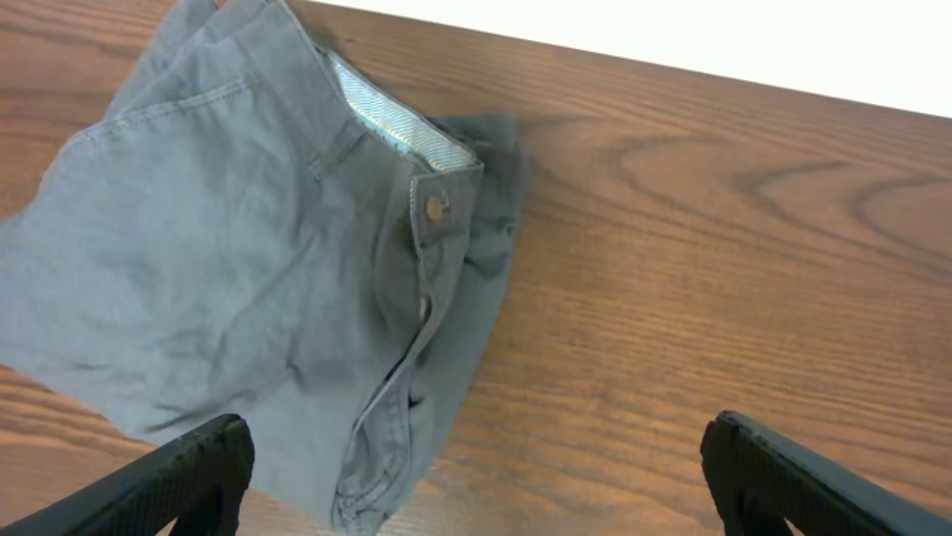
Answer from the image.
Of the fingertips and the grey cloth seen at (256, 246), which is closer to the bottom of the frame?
the fingertips

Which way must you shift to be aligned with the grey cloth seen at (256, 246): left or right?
left

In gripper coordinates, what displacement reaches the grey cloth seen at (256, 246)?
left by 13.1 cm, down by 4.1 cm, forward by 18.9 cm

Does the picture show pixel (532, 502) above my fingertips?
no

